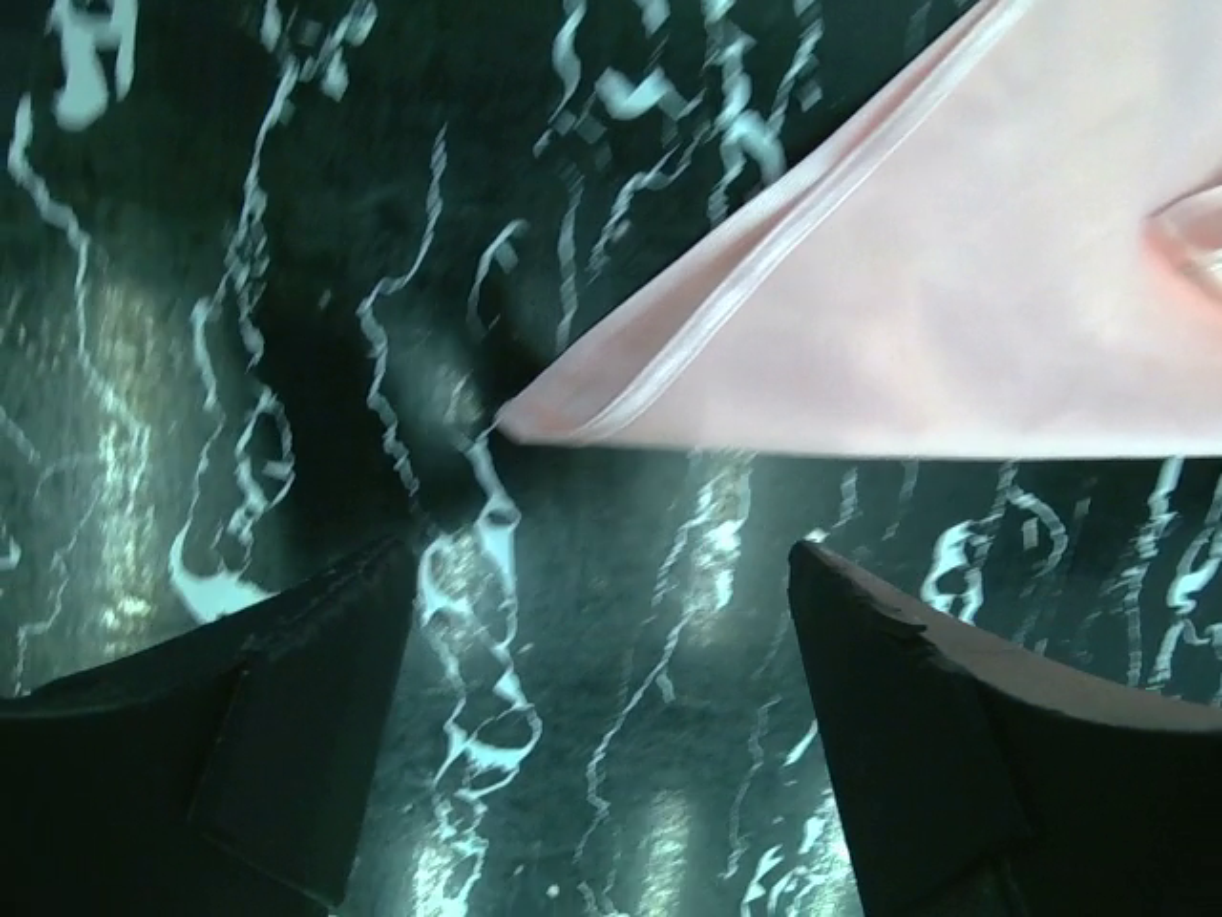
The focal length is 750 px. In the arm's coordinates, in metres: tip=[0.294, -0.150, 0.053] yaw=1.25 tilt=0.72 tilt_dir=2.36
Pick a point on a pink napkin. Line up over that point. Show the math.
Pink napkin: at (982, 277)
Where the gripper would land: (540, 500)
Error right in the picture ≈ 0.134 m
Error up in the picture ≈ 0.057 m
Picture right, in the arm's axes = (cos(yaw), sin(yaw)) = (cos(1.25), sin(1.25)) = (0.315, 0.949)
Picture up, in the arm's axes = (-sin(yaw), cos(yaw)) = (-0.949, 0.315)
Move = error right · picture right + error up · picture up = 0.134 · (0.315, 0.949) + 0.057 · (-0.949, 0.315) = (-0.012, 0.145) m
Target = tip + move = (0.294, -0.150) + (-0.012, 0.145) = (0.282, -0.005) m
Distance to move = √((-0.012)² + 0.145²) = 0.145 m
Lined up before moving (within 0.02 m)? 0.145 ≥ 0.02, so no
